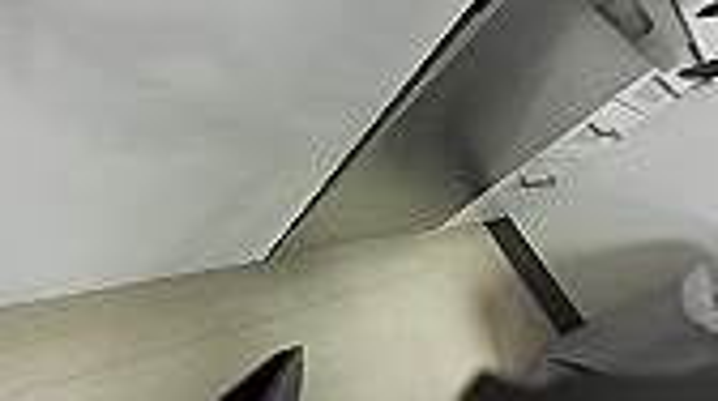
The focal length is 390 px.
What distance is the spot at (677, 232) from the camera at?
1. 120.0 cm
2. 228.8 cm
1.
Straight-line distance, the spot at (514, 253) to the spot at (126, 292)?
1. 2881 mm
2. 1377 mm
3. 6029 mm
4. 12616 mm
2.
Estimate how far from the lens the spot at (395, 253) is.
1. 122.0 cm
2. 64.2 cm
1.
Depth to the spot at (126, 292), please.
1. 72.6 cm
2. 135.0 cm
1.
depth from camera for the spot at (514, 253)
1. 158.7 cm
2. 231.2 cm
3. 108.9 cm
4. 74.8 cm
1.
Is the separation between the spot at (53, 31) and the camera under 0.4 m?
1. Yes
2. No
1.
